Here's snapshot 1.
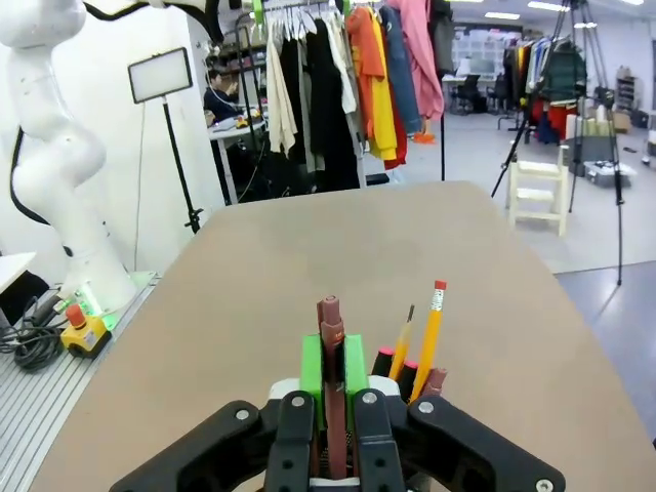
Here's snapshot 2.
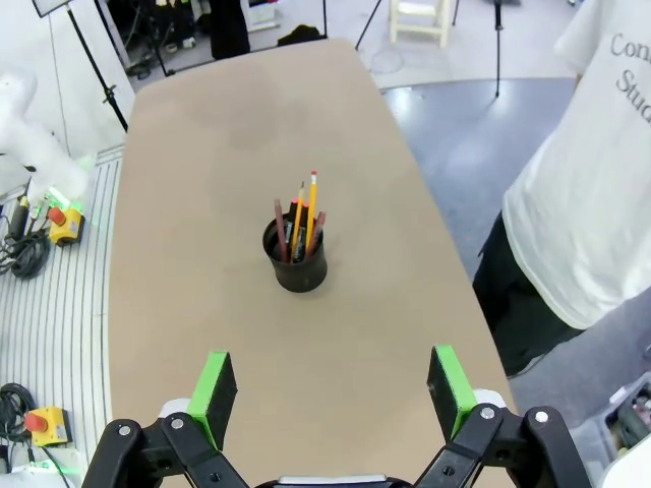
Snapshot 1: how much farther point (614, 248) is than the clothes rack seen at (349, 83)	1.5ft
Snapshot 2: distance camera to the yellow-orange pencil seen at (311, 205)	1.6ft
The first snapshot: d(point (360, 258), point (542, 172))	7.5ft
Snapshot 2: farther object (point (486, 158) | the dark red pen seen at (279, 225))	point (486, 158)
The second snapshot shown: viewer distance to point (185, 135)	2.4ft
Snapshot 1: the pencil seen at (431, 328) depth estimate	0.7ft
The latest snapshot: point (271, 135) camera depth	2.4ft
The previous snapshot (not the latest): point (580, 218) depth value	8.1ft
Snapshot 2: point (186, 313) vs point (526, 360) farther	point (526, 360)
